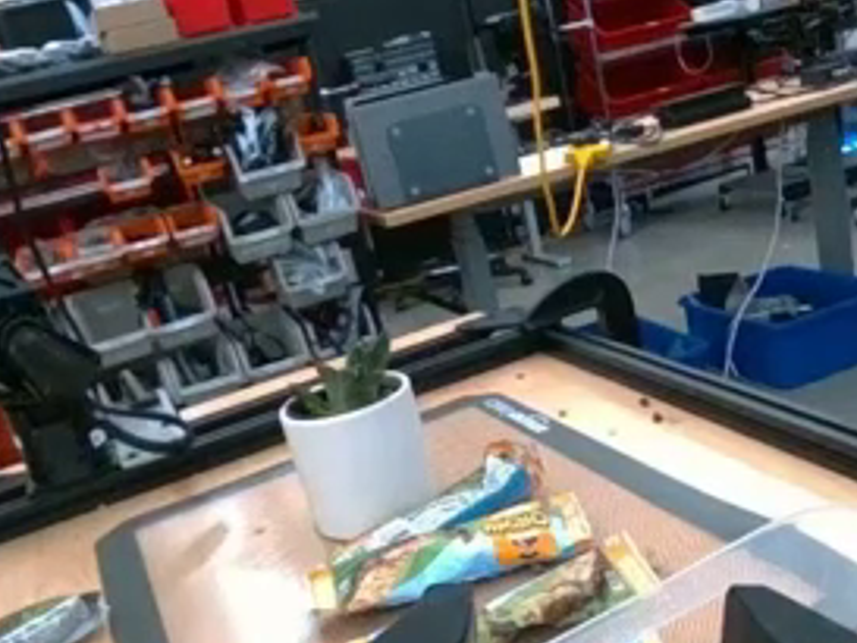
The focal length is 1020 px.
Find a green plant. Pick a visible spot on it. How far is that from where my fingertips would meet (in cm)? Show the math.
Where the fingertips would meet: at (603, 627), depth: about 10.9 cm
Green plant: at (356, 384), depth: about 56.3 cm
Forward = object depth - fingertip depth = 56.3 - 10.9 = 45.4 cm
Right of the fingertips: about -9.2 cm
Down from the fingertips: about -5.7 cm
Total distance = sqrt(forward^2 + right^2 + down^2) = sqrt(45.4^2 + (-9.2)^2 + (-5.7)^2) = 46.7 cm
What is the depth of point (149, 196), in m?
2.212
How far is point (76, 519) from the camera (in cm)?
69.0
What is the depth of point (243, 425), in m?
0.739
